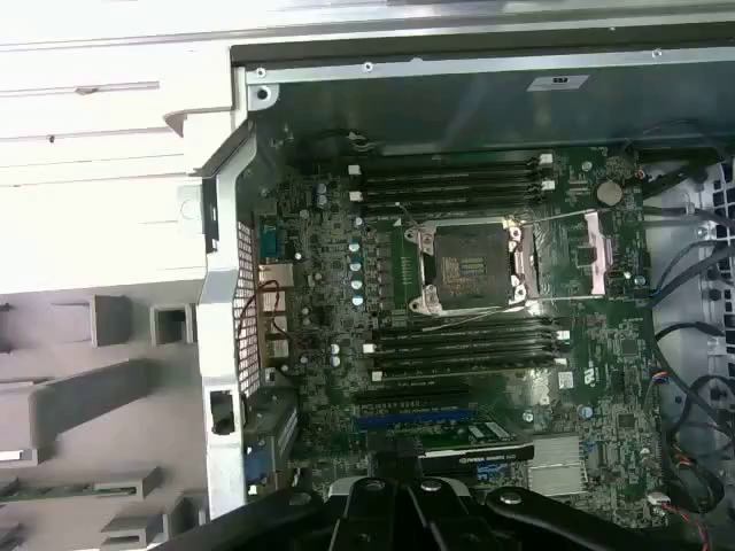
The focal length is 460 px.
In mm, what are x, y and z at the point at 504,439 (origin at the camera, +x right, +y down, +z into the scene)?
(89, 103, 294)

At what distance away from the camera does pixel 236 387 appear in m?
0.205

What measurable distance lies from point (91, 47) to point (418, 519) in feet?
1.460

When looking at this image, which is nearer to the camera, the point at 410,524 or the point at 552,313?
the point at 410,524

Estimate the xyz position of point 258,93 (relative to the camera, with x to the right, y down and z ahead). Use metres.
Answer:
(-0.051, -0.089, 0.214)

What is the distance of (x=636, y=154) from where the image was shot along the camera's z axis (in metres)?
0.370

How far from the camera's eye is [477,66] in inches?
8.44

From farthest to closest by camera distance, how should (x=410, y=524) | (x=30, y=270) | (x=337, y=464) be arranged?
(x=30, y=270) > (x=337, y=464) > (x=410, y=524)

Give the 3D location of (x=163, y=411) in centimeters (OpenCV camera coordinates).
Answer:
(-16.3, 10.5, 36.2)

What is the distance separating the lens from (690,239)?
1.250 ft

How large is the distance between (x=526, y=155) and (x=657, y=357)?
0.191m

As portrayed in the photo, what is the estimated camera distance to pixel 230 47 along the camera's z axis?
0.686ft

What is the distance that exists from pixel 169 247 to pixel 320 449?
0.204m

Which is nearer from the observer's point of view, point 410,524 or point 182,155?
point 410,524

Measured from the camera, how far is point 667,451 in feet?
1.158

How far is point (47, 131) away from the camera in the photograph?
0.375 metres

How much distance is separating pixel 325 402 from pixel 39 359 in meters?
0.233

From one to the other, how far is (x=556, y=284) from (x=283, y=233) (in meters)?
0.222

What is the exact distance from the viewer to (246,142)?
22.4cm

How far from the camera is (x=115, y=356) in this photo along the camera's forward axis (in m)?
0.362

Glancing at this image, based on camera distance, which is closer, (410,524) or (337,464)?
(410,524)

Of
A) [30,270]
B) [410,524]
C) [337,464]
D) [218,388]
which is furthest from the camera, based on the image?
[30,270]

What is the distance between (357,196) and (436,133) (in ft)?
0.242
